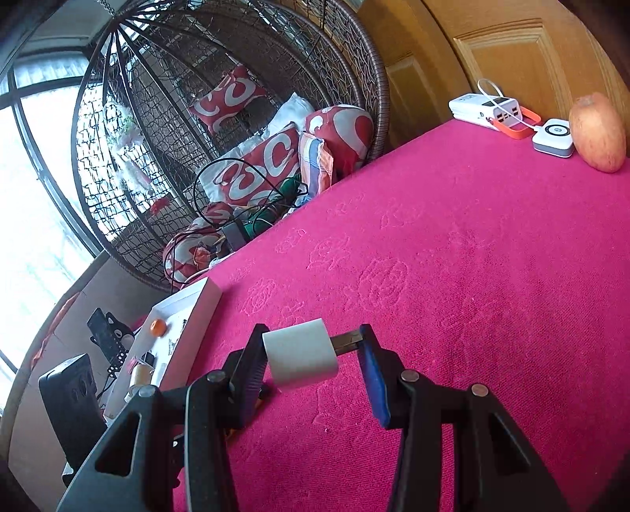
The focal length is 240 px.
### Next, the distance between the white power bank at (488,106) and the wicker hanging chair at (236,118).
The distance is about 0.995 metres.

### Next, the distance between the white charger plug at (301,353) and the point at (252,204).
The distance is about 0.801 metres.

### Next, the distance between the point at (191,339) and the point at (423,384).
The distance is about 0.333 metres.

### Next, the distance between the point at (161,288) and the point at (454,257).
The distance is about 0.699 metres.

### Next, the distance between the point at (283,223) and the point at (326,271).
The distance is about 0.216 metres.

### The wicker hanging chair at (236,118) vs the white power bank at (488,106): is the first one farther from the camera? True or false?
True.

